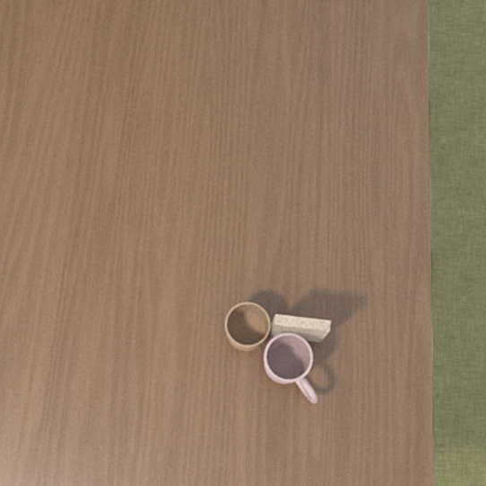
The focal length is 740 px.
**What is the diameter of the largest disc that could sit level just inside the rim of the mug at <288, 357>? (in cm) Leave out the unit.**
6.6

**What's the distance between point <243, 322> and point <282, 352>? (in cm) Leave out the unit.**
7.9

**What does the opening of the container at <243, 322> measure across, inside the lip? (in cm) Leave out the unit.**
6.5

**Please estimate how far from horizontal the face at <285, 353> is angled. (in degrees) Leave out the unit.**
0

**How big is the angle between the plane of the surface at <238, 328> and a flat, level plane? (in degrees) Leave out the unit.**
0

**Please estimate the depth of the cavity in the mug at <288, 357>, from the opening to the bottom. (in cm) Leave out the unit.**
7.1

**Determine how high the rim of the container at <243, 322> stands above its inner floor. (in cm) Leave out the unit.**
5.3

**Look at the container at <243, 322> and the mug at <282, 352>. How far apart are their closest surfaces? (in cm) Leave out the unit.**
0.9

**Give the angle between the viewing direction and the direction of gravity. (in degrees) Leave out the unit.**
16

